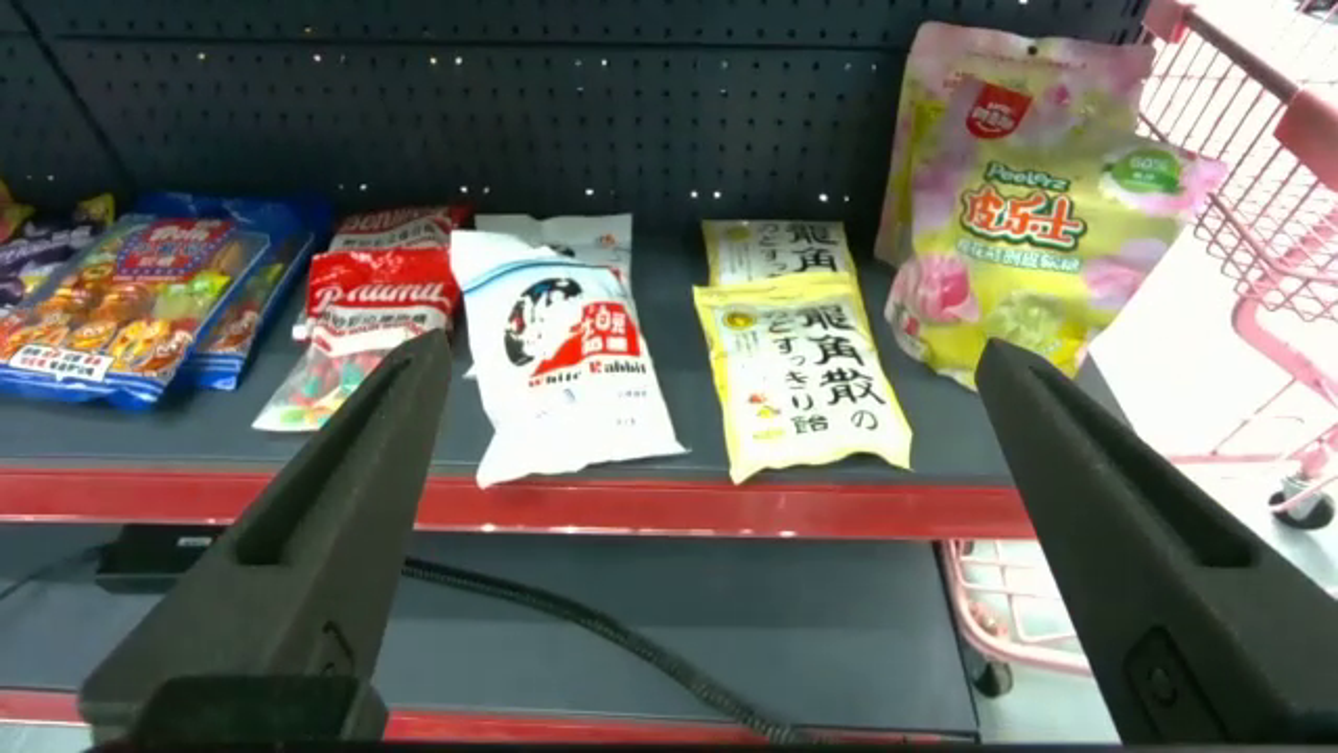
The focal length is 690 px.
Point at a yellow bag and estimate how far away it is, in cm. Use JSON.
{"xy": [810, 408], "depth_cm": 44.8}
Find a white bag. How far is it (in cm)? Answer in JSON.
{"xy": [569, 388], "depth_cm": 43.0}
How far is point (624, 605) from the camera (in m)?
0.739
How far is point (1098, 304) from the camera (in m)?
0.427
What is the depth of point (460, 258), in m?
0.476
